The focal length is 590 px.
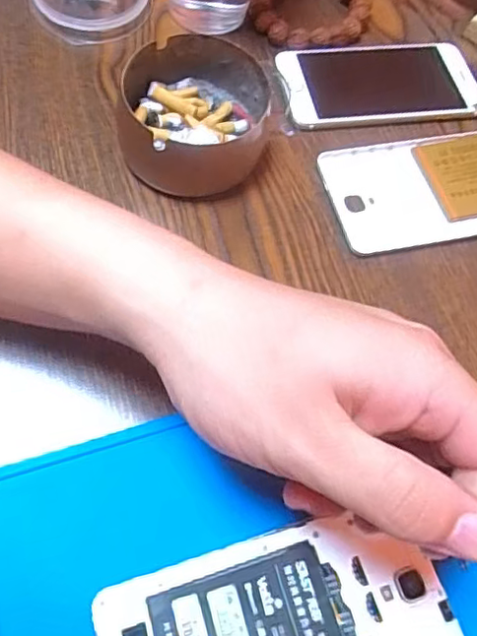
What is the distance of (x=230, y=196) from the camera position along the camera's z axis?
34.4 centimetres

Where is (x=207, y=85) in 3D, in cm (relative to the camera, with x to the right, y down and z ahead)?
(-1.9, -14.9, 36.1)

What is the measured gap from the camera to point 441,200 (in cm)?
36.3

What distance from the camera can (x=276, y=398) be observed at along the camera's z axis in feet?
0.608

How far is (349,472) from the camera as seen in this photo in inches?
7.25

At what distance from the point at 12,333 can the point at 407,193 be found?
0.798 feet

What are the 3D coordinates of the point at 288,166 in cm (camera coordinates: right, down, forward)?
(3.1, -9.3, 35.7)

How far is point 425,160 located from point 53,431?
10.68 inches

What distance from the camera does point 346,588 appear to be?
0.886 ft

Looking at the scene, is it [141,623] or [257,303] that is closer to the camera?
[257,303]

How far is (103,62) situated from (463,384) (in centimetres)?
30.5

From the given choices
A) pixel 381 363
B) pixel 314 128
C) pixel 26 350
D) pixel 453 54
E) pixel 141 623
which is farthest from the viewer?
pixel 453 54

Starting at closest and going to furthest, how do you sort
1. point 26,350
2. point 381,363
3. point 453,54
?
point 381,363 < point 26,350 < point 453,54

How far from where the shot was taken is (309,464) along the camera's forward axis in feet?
0.612

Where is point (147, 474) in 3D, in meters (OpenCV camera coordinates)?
(-0.042, 0.070, 0.278)

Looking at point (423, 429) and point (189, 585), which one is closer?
point (423, 429)

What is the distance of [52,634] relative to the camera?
252mm

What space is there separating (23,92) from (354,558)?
31.5 centimetres

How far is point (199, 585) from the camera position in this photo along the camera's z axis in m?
0.261

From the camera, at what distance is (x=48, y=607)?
0.835 ft

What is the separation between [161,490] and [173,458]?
1.5cm

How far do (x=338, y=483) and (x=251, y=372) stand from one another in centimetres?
4.0
